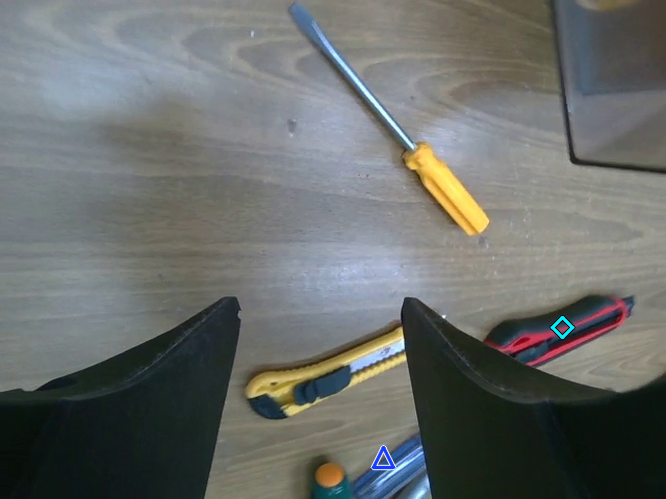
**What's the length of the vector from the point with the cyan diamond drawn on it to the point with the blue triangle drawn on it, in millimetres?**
about 165 mm

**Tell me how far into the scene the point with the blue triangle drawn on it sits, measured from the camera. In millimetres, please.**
about 293 mm

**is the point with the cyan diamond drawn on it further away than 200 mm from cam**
yes

